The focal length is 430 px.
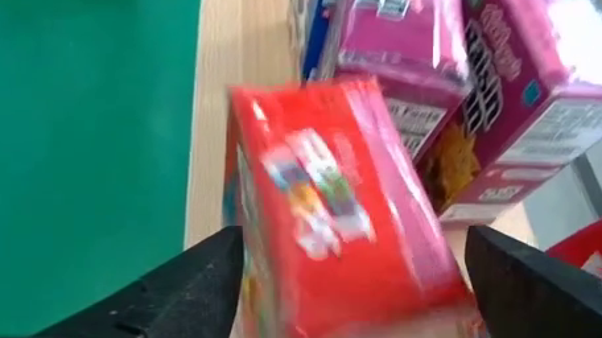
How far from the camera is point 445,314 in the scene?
0.095 m

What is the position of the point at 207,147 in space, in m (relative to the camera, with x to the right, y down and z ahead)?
(-0.052, -0.012, 0.244)

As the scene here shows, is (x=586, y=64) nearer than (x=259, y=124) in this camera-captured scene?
No

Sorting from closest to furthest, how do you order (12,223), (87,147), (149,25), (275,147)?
1. (275,147)
2. (12,223)
3. (87,147)
4. (149,25)

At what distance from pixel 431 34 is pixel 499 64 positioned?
0.138 ft

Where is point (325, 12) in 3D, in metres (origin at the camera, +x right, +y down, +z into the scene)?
(0.012, -0.076, 0.210)

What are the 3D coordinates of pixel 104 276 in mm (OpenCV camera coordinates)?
(-153, 84, 343)

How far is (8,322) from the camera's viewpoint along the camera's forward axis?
0.317 m

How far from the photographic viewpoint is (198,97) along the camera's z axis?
0.261 m

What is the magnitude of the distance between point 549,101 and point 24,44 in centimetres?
48.6

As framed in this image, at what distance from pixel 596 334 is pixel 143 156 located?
0.390 m

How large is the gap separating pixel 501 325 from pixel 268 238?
5.3 centimetres

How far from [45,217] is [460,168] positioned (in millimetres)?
331

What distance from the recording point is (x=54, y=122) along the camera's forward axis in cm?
40.6

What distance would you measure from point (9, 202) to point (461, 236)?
0.352m

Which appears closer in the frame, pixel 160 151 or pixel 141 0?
pixel 160 151

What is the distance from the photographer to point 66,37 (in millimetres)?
458

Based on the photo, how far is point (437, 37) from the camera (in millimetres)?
133

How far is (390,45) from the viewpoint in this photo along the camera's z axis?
0.131 metres

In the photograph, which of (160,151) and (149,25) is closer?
(160,151)

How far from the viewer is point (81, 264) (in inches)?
13.58

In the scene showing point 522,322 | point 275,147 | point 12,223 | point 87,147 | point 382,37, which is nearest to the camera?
point 522,322

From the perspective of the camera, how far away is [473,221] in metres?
0.219
